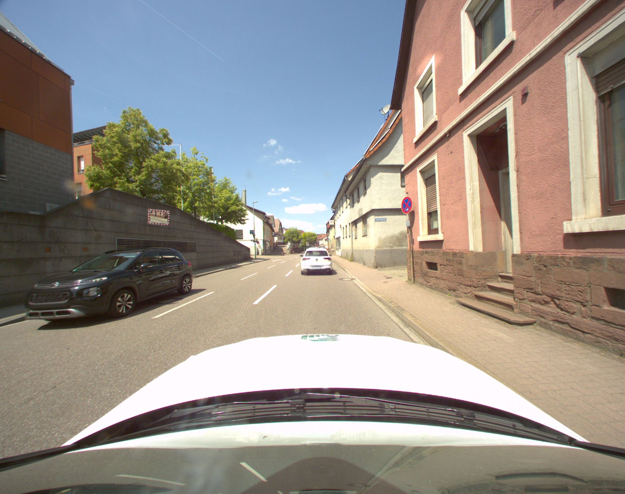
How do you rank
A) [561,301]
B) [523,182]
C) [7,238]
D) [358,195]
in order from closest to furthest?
[561,301], [523,182], [7,238], [358,195]

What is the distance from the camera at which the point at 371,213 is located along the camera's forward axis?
13720 mm

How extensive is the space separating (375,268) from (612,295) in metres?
10.5

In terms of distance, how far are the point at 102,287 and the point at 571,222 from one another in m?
8.78

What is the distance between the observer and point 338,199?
28.1 meters

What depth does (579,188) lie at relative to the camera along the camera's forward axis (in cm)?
300

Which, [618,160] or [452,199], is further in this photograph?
[452,199]

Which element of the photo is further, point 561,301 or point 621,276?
point 561,301

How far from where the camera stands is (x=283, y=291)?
26.8 ft

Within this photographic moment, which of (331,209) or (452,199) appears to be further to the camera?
(331,209)

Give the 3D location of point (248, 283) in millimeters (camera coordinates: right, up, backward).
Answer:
(-2913, -1588, -9967)

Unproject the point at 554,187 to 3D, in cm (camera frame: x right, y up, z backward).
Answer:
(332, 80, -326)

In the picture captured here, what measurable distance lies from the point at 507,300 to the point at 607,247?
5.52 ft

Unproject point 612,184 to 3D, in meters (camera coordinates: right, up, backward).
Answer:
(3.77, 0.77, -2.99)

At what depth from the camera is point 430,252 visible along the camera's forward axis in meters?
6.80

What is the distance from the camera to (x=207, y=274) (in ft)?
50.1

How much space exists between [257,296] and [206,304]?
1.50 meters

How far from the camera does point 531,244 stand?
3.65 meters

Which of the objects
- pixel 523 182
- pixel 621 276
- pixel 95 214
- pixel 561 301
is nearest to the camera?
pixel 621 276

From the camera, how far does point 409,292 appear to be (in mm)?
6703

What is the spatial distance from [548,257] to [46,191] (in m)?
16.0

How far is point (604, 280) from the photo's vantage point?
2.72m

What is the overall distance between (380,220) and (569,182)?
10.3 metres
